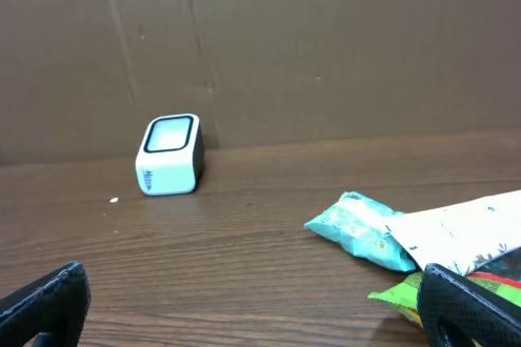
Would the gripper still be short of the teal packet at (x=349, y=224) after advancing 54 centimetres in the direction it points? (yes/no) no
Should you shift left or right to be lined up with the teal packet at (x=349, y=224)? right
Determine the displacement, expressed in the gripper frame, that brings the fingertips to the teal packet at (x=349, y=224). right by 10.0 centimetres, then down by 13.9 centimetres, then forward by 21.9 centimetres
